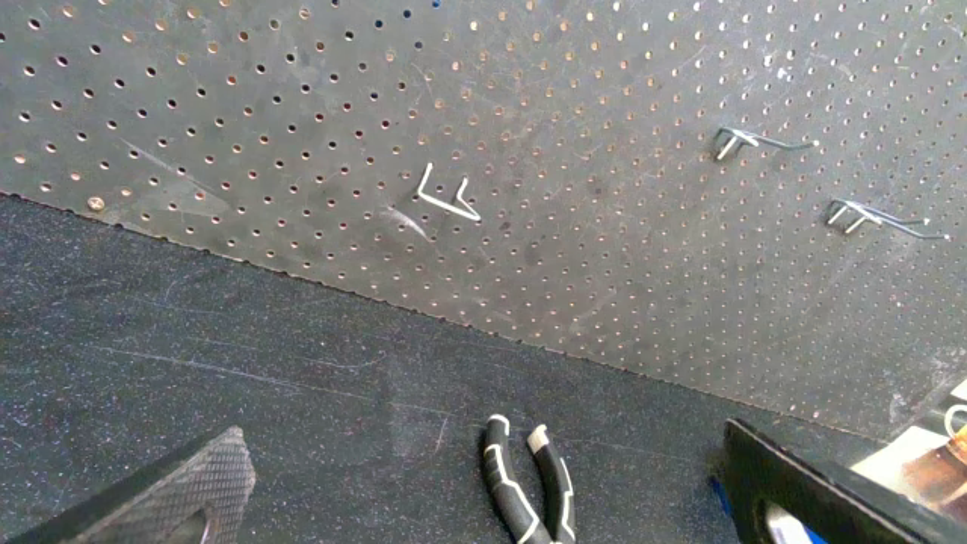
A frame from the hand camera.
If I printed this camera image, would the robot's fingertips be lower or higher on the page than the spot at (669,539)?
Higher

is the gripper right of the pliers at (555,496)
No

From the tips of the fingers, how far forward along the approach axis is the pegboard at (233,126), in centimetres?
22.4 centimetres

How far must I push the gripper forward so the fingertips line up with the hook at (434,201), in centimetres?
26.4 centimetres

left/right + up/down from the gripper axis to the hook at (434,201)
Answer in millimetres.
Left 45 millimetres, down 37 millimetres

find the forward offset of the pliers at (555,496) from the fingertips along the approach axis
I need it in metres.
0.138 metres

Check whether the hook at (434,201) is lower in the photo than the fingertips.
No

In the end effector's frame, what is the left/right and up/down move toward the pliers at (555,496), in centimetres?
Right 4.1 centimetres, down 18.1 centimetres

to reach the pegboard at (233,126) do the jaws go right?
No

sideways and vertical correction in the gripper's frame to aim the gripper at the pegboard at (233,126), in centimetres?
Left 16.0 centimetres, up 2.2 centimetres

